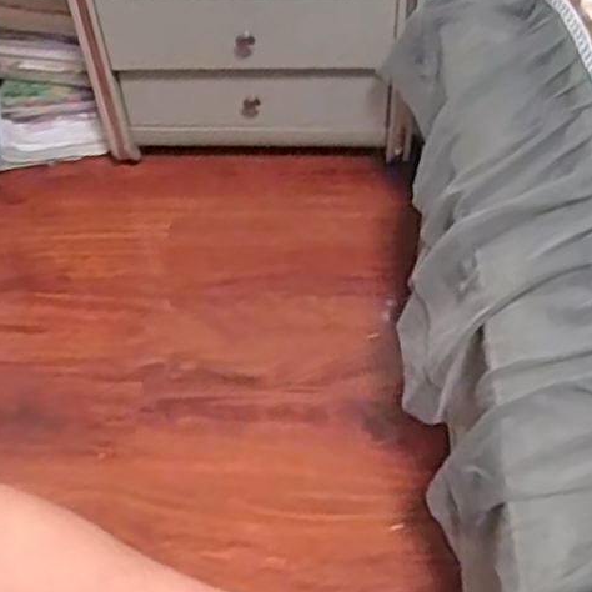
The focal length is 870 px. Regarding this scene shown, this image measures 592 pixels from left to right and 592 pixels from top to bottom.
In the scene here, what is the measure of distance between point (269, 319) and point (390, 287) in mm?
177

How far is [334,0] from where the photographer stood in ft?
3.571

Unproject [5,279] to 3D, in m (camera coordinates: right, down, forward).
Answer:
(-0.435, -0.025, 1.278)

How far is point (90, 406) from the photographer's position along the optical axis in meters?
1.164

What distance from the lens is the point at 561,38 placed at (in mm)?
894

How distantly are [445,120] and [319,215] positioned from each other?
0.360 metres

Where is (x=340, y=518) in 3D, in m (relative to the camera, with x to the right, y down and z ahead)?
(0.051, 0.264, 1.067)

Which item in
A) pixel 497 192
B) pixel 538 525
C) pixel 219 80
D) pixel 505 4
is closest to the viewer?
pixel 538 525

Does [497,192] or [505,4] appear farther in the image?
[505,4]

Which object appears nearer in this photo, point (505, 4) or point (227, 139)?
point (505, 4)

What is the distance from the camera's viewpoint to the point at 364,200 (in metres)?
1.306

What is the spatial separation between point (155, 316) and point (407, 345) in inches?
16.76

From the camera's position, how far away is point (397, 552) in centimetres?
104.4

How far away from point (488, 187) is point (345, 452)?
40.8 cm

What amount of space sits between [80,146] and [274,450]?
607mm

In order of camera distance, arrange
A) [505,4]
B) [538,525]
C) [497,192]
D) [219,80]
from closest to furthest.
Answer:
[538,525] < [497,192] < [505,4] < [219,80]

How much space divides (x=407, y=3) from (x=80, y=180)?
23.54 inches

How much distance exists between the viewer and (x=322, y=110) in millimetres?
1242

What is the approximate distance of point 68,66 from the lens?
1.346m

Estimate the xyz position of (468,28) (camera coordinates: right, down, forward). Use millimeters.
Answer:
(213, -330, 1058)

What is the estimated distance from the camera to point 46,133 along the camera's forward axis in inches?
54.39

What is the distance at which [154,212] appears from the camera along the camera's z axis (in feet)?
4.344

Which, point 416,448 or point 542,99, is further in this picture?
point 416,448
